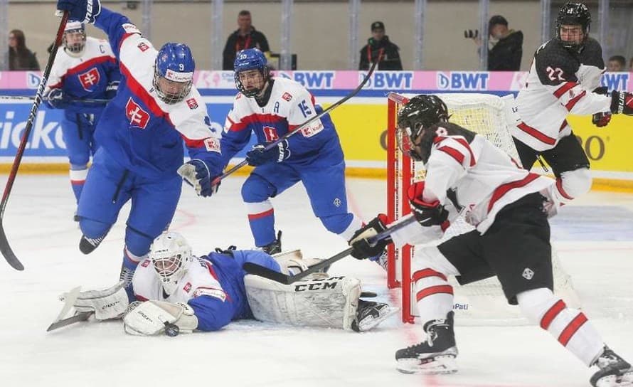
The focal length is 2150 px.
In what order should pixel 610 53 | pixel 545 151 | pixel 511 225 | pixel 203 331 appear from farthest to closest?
pixel 610 53, pixel 545 151, pixel 203 331, pixel 511 225

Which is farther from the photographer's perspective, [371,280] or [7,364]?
[371,280]

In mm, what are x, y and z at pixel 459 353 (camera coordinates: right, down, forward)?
(508, 572, 7656)

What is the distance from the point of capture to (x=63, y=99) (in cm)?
1311

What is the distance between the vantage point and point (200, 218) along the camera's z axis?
46.8ft

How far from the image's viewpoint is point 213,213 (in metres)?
14.7

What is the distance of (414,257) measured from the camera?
291 inches

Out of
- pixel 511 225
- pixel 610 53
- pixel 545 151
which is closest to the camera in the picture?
pixel 511 225

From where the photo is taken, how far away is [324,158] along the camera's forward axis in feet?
34.0

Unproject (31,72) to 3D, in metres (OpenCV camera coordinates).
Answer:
(-2.45, -1.04, 18.47)

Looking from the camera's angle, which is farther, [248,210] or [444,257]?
[248,210]

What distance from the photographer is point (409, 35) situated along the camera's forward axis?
1948cm

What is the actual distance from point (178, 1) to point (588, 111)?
421 inches

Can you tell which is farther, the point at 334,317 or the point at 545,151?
the point at 545,151

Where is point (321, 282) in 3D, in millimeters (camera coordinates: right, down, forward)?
(20, 338, 8211)

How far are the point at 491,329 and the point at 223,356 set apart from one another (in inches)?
53.2

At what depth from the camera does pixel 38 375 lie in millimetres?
7043

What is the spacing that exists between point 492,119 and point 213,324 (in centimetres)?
191

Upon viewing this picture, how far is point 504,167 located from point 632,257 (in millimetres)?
4990

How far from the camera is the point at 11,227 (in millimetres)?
13516

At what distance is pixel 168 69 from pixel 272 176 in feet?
8.10

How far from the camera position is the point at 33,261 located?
445 inches

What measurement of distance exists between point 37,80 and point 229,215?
4.48 m
